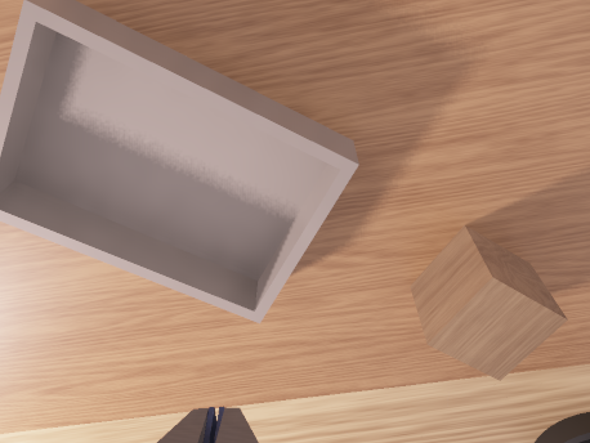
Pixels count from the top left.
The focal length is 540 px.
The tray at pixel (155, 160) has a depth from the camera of 309 millimeters.
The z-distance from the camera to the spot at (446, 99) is 293 millimeters.
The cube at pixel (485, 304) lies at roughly 292 millimeters from the camera.
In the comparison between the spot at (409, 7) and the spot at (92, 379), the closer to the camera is the spot at (409, 7).
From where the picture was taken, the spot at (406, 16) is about 271 millimeters away.
